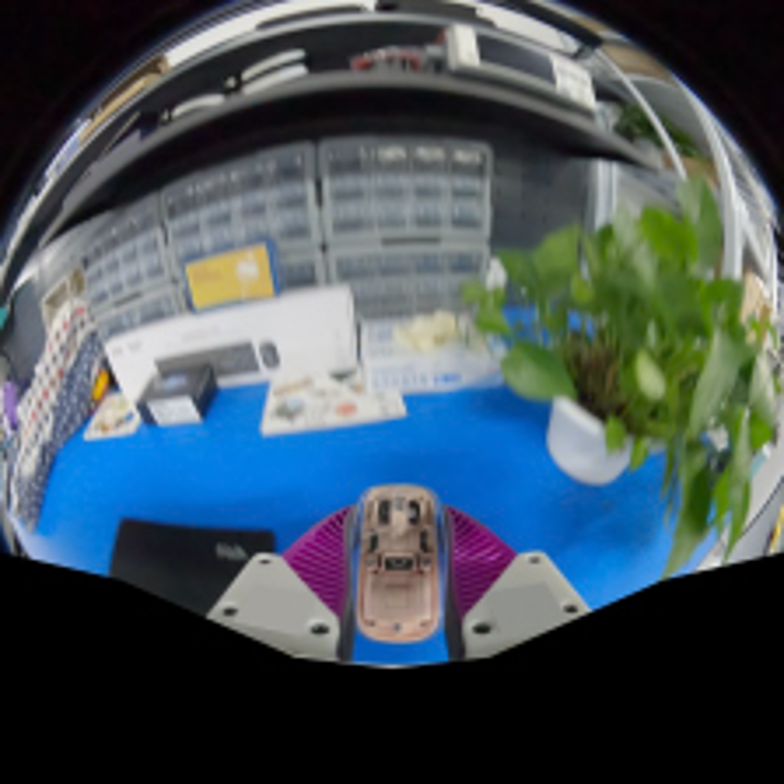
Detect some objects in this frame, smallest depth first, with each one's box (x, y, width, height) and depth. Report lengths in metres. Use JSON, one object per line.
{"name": "black mouse pad", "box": [108, 518, 168, 98], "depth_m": 0.231}
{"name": "yellow card", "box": [186, 245, 90, 63], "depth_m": 0.397}
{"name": "small black box", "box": [136, 364, 81, 63], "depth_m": 0.401}
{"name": "white paper card", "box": [147, 396, 56, 31], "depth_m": 0.409}
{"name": "white paper card", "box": [262, 371, 144, 63], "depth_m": 0.455}
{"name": "white electronic device", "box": [105, 287, 252, 115], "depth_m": 0.463}

